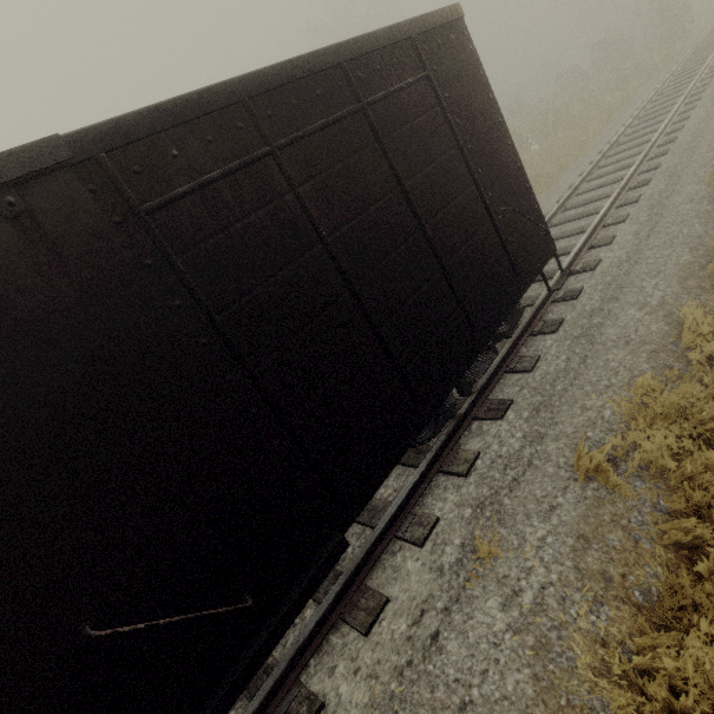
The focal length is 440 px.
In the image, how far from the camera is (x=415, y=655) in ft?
13.5

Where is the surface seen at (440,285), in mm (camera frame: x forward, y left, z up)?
(5058, -940, 823)

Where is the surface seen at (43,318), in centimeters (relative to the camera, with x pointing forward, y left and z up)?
(255, 188, 23)

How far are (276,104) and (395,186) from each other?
1493mm

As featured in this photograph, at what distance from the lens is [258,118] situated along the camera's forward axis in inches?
141

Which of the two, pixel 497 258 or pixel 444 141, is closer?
pixel 444 141

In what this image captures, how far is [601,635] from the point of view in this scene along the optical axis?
3504mm

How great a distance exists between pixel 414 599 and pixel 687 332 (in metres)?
4.72

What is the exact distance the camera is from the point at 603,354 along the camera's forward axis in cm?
643

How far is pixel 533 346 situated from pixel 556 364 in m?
0.71

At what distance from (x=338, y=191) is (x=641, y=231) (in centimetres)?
749

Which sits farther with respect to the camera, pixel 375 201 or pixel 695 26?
pixel 695 26

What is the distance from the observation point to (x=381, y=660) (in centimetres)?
413

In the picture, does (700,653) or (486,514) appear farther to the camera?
(486,514)

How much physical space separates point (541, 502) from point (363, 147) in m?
4.14

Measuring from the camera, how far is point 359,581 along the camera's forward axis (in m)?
4.87

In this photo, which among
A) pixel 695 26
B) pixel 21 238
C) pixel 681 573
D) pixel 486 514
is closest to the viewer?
pixel 21 238

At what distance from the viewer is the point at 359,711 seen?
387 centimetres

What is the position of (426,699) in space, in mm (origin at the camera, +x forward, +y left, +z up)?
(3811, -566, -2816)

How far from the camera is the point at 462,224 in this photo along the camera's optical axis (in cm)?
542

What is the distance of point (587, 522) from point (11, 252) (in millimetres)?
5178

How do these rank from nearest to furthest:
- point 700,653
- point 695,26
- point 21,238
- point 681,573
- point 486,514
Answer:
point 21,238, point 700,653, point 681,573, point 486,514, point 695,26

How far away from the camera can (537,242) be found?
6.58m
